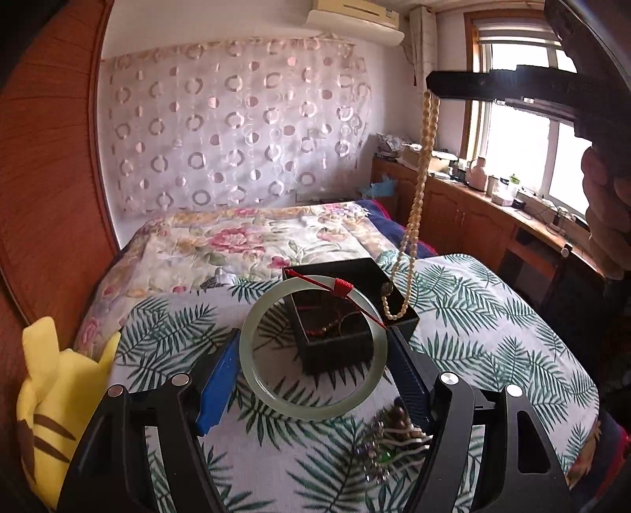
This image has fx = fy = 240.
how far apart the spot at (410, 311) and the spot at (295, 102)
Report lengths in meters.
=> around 2.005 meters
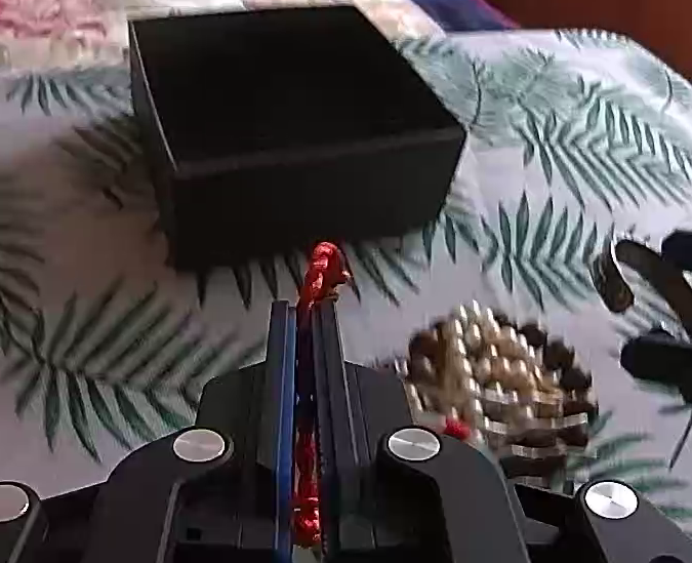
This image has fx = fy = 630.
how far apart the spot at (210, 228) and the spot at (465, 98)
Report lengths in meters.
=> around 0.216 meters
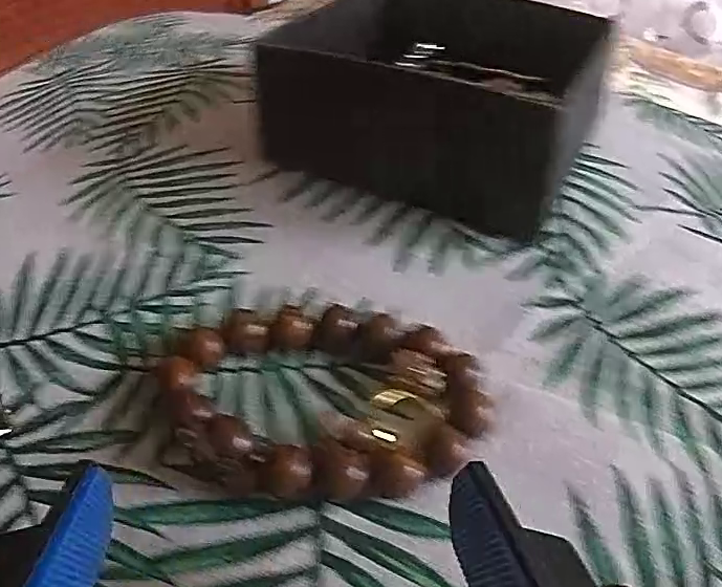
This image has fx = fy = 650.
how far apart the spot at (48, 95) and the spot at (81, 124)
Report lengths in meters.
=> around 0.063 meters
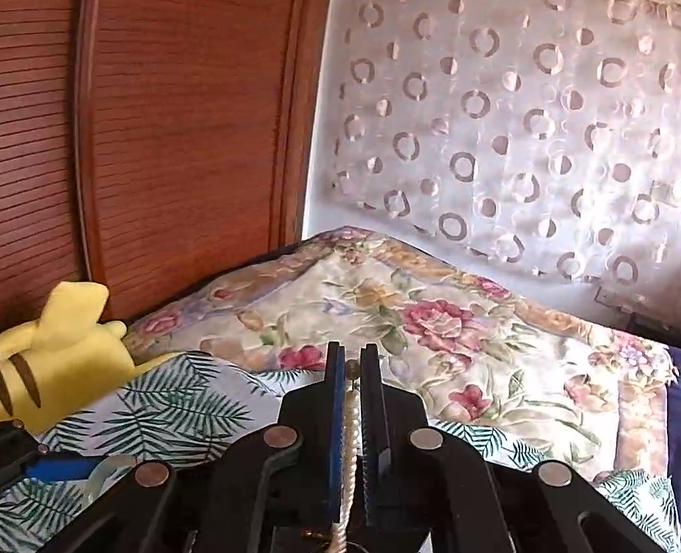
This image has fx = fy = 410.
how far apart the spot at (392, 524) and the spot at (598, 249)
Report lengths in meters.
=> around 2.078 meters
